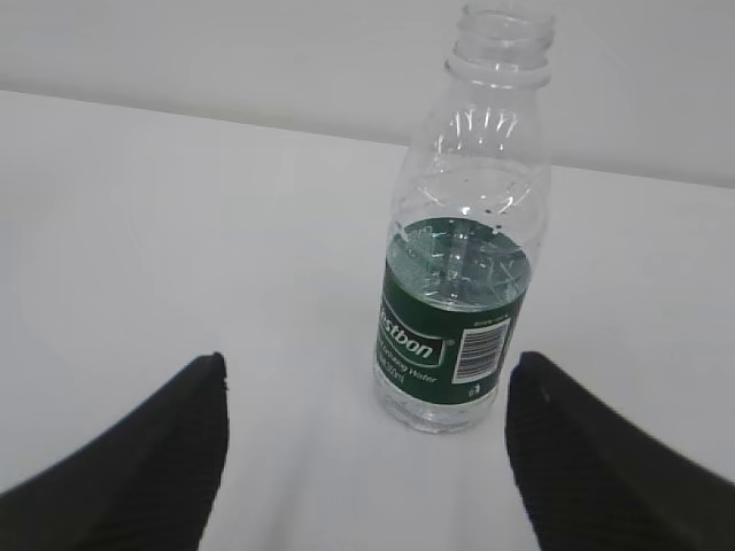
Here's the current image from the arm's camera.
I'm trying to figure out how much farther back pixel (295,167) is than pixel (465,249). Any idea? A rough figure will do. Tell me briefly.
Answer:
That's about 26 cm.
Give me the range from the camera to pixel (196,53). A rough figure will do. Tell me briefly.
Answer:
It's 51 cm away.
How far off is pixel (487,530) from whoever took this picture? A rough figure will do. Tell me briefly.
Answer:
22 cm.
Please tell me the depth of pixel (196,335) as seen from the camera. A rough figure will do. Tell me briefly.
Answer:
30 cm, roughly.
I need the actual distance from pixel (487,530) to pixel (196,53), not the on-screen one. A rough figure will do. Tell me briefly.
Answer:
Looks like 45 cm.
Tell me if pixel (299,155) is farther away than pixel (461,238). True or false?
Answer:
True
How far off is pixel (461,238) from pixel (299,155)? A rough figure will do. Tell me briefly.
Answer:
Looks like 30 cm.
